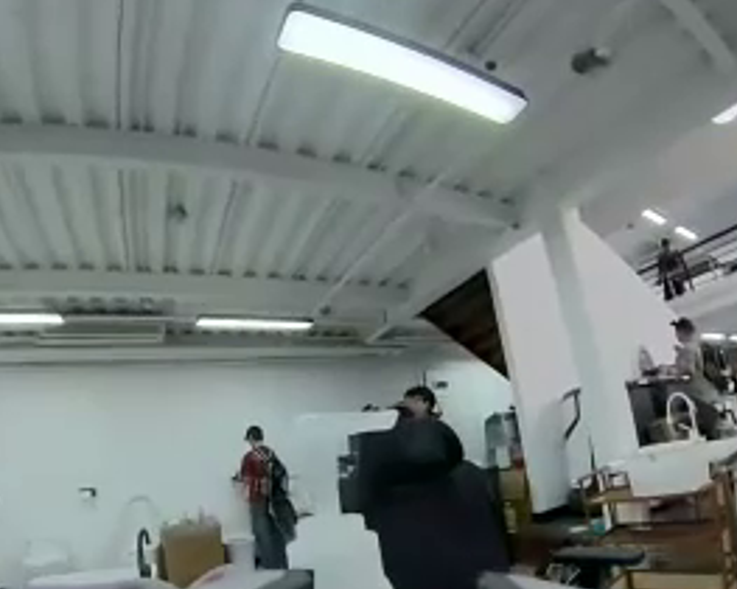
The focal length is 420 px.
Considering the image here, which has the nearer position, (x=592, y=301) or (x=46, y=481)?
(x=592, y=301)

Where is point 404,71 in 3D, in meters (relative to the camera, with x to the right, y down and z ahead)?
(0.151, -0.988, 1.806)

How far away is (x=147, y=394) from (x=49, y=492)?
1532mm

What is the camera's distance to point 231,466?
14.683 ft

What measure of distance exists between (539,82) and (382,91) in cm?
91.8

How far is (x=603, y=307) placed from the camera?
2.81m

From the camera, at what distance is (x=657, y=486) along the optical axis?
60.72 inches

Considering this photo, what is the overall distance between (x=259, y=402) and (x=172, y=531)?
175.3cm

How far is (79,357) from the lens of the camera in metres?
4.10

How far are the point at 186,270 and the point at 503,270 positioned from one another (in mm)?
2966

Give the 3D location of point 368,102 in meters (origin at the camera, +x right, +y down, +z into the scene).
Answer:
(-0.007, -1.109, 2.395)

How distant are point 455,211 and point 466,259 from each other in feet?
2.70

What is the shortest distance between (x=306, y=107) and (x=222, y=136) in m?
0.53

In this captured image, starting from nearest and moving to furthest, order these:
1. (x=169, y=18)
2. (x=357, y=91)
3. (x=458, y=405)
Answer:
(x=169, y=18) < (x=357, y=91) < (x=458, y=405)

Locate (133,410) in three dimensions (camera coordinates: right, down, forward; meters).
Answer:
(-2.631, 1.212, 4.253)

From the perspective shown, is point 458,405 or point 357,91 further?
point 458,405

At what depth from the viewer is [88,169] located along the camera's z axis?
2.45m

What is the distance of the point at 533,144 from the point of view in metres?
2.83

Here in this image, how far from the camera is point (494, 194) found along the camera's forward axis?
340.7 cm

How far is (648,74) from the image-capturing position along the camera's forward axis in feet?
7.22

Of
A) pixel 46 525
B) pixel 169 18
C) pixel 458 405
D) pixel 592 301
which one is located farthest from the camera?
pixel 458 405

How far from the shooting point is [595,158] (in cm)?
275.5

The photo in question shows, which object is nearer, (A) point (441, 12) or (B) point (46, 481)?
(A) point (441, 12)
